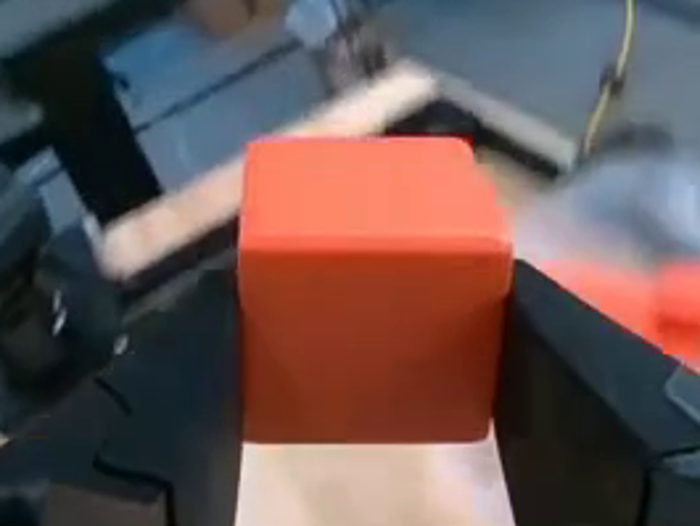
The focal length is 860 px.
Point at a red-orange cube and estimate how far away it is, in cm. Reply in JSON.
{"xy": [373, 292], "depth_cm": 9.4}
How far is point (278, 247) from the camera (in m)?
0.093
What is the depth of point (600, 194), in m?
0.543
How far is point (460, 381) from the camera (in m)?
0.096
